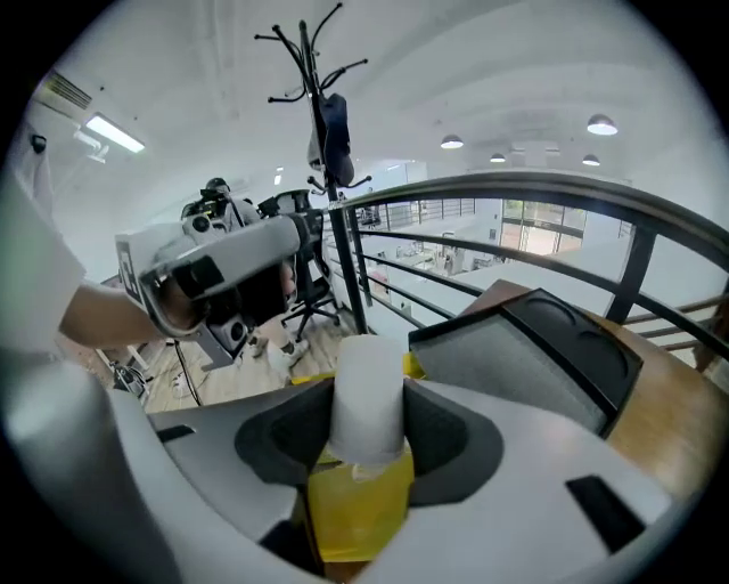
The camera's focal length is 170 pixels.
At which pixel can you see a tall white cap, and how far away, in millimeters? [368, 392], 84 mm
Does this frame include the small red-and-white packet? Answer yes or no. No
